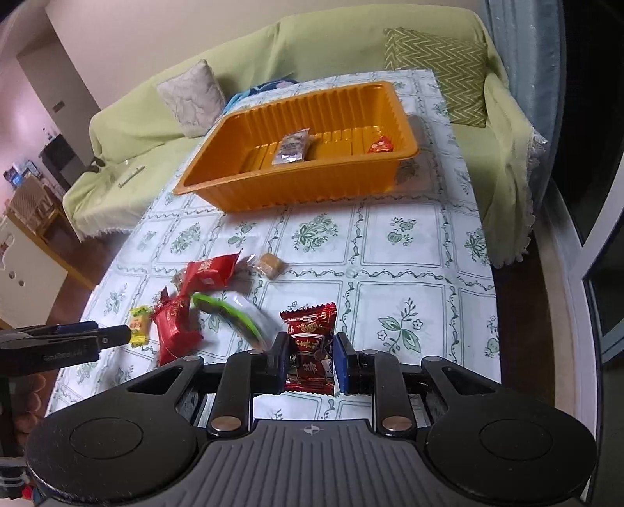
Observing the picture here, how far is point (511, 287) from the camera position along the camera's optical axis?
3.063ft

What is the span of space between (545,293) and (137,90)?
2.553 meters

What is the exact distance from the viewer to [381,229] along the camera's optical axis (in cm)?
27.8

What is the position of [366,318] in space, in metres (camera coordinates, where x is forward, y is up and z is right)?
(0.228, -0.038, 0.044)

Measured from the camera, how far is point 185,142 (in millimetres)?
1522

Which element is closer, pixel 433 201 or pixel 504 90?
pixel 433 201

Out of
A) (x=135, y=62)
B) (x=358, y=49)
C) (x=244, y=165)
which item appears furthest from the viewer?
(x=135, y=62)

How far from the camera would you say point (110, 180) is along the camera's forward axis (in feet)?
5.729

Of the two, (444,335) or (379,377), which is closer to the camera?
(379,377)

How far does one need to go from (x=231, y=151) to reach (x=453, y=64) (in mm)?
953

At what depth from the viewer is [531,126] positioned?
1.907 feet

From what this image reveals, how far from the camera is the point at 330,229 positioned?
29.4 centimetres

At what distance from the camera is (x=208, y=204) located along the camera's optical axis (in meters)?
0.390

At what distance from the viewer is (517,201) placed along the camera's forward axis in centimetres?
74.5

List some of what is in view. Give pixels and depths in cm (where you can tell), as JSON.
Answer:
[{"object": "orange tray", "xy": [218, 171]}, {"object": "dark red snack packet", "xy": [311, 343], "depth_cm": 13.3}, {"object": "worktop", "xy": [405, 241], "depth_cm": 26.2}]

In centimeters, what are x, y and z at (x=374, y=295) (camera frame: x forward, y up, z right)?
(23.8, -2.2, 5.2)

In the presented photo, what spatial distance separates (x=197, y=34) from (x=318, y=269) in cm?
178.7

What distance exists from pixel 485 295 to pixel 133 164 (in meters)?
2.191
